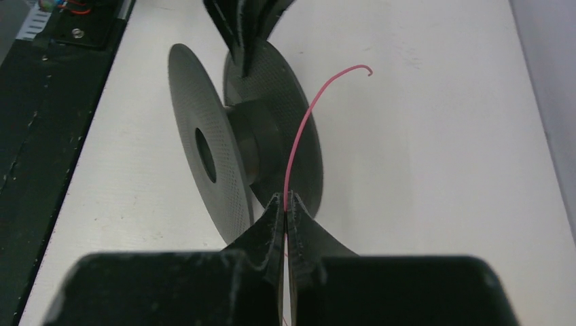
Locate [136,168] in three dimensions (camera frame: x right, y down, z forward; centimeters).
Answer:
(-19.4, 0.4, 37.2)

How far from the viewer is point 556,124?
0.487 meters

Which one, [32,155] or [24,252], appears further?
[32,155]

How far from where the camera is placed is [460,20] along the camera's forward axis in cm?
55.7

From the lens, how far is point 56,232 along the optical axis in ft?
1.091

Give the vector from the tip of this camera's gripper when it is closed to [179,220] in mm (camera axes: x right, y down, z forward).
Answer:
(-132, 49, 209)

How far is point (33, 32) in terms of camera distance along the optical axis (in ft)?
1.369

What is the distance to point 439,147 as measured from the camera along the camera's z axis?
448mm

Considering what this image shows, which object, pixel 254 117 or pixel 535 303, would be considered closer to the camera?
pixel 254 117

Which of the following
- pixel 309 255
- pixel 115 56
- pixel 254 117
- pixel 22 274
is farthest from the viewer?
pixel 115 56

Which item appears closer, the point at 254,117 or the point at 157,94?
the point at 254,117

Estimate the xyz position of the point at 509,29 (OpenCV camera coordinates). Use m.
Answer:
(0.432, -0.267, 0.569)

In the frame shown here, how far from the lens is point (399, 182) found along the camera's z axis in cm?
41.7

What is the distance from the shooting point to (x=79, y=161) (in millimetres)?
364

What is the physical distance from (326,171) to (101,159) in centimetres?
29.3

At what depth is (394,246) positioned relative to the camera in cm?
38.4

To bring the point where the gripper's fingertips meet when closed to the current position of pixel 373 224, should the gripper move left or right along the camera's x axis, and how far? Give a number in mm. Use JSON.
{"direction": "right", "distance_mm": 115}

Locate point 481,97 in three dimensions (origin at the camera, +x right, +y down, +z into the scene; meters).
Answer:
(0.330, -0.117, 0.496)

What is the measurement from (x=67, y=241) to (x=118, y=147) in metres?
0.124

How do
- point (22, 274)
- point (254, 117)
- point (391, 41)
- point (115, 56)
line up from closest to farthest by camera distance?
point (254, 117), point (22, 274), point (115, 56), point (391, 41)

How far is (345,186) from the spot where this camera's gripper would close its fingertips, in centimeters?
26.7

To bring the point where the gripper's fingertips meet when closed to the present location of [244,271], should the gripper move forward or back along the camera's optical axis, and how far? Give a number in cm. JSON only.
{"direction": "back", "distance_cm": 11.3}

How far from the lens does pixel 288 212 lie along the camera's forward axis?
11.8 cm

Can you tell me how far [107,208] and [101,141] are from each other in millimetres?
90

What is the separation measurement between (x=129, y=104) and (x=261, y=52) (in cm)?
24.8

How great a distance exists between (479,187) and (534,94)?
0.248 m

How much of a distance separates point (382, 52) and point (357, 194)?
260mm
